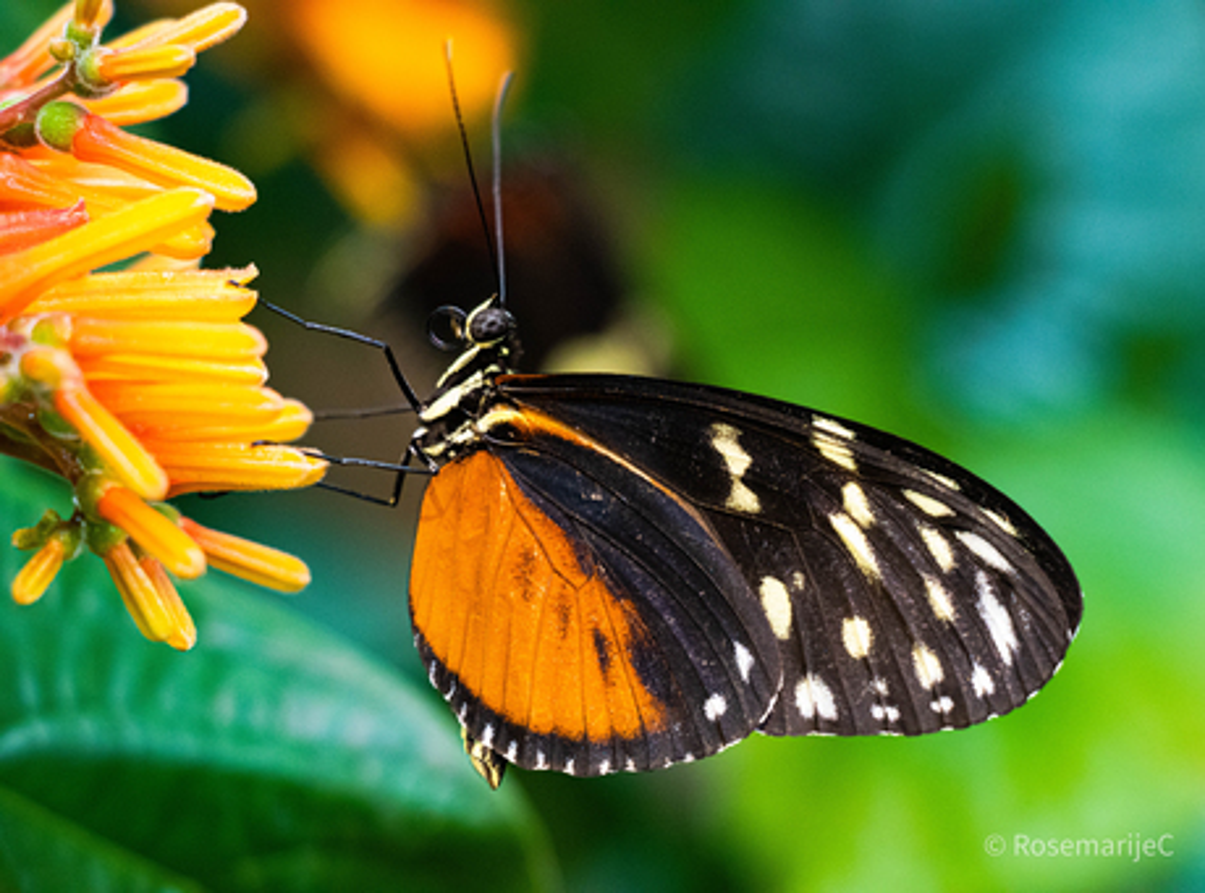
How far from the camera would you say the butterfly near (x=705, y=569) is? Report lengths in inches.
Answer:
approximately 5.0 in
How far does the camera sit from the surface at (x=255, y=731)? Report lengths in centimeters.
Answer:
approximately 12.1 cm
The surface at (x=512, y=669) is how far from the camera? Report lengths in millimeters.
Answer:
approximately 121 mm
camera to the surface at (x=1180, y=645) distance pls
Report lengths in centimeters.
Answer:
approximately 16.5 cm
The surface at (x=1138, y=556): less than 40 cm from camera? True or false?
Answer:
true
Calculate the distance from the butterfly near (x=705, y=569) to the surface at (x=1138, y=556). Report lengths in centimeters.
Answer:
approximately 6.5 cm
